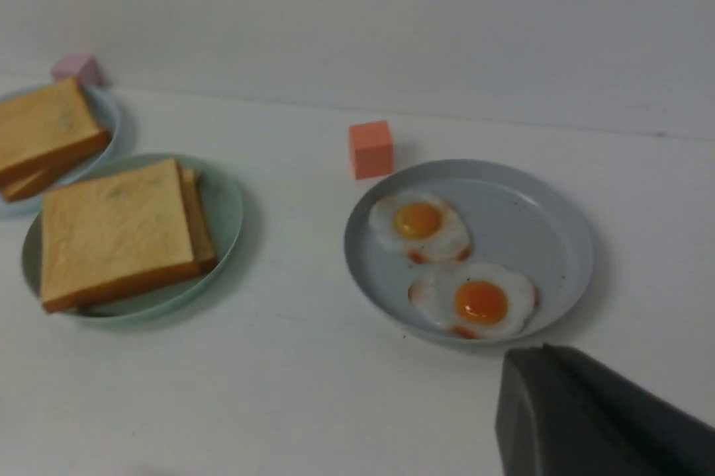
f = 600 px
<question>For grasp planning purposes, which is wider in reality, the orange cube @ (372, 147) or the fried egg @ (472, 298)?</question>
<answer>The fried egg</answer>
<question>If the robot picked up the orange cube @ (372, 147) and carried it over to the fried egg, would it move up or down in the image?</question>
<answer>Down</answer>
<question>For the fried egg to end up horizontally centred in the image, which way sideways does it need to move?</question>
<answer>Left</answer>
